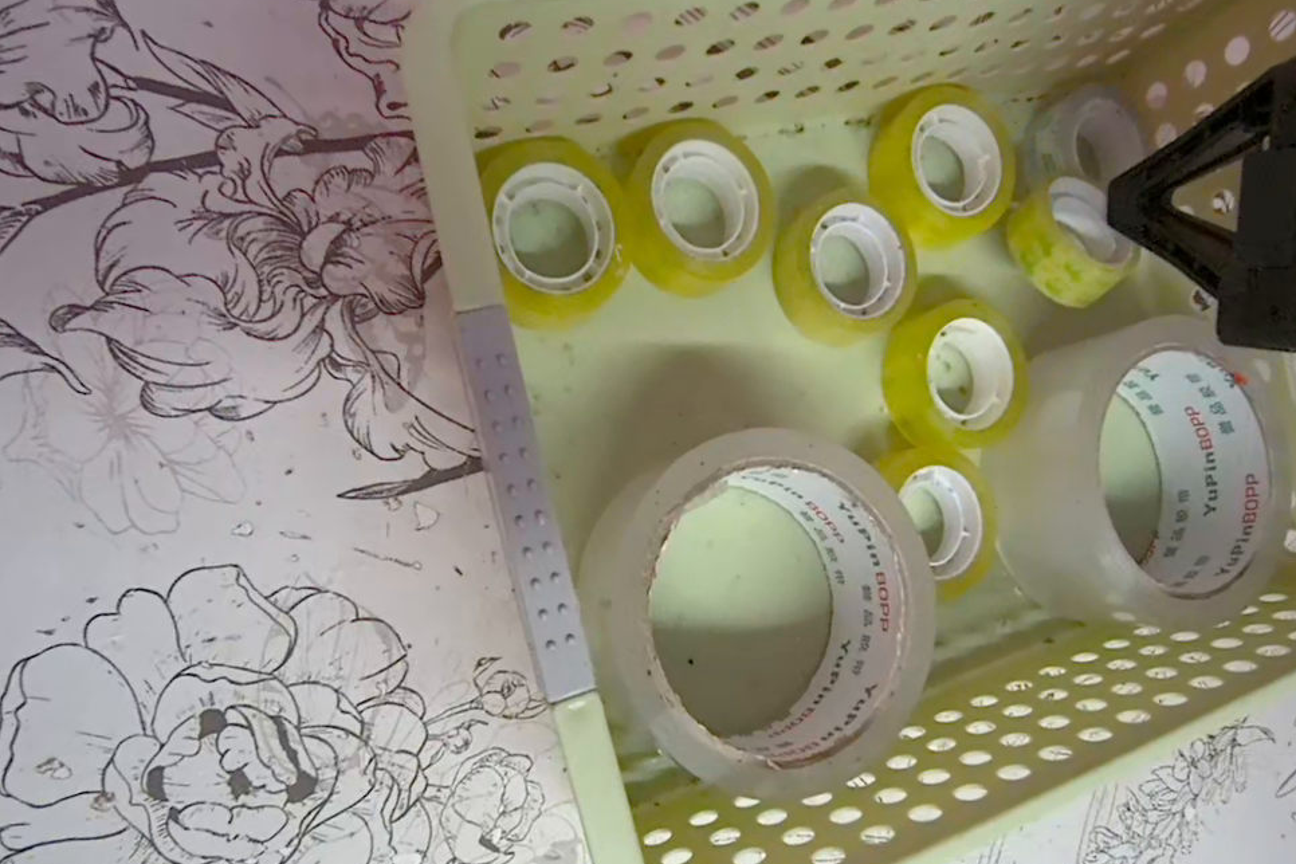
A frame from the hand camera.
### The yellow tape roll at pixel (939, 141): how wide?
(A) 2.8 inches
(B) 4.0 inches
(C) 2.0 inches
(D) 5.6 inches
(C)

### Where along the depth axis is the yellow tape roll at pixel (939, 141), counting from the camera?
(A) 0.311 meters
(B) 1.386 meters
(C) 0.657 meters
(A)

